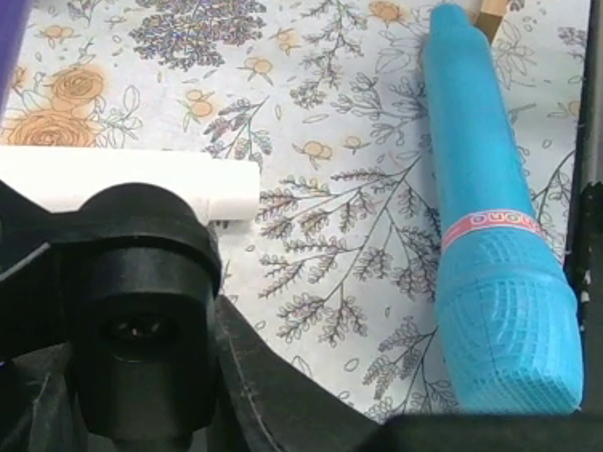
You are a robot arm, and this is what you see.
How far away from the viewer does the point at column 597, row 111 sit?
Answer: Roughly 37.5 centimeters.
At what distance from the camera does the point at column 44, row 324 appear?
Answer: Roughly 9.8 centimeters.
Which is nearer in depth, the point at column 16, row 298 or the point at column 570, row 217?
Answer: The point at column 16, row 298.
Between the point at column 568, row 175 and the point at column 513, row 233, what's closest to the camera?
Answer: The point at column 513, row 233.
The point at column 137, row 274 closer than 20 centimeters to the lens? Write 1 for yes and 0 for no.
Answer: 1
If I drew a straight line from the point at column 137, row 274 to the point at column 568, row 175, how long would it be?
Answer: Roughly 29.3 centimeters.
What's the 3D distance the point at column 44, row 324 to the point at column 597, row 111?
Answer: Roughly 33.9 centimeters.
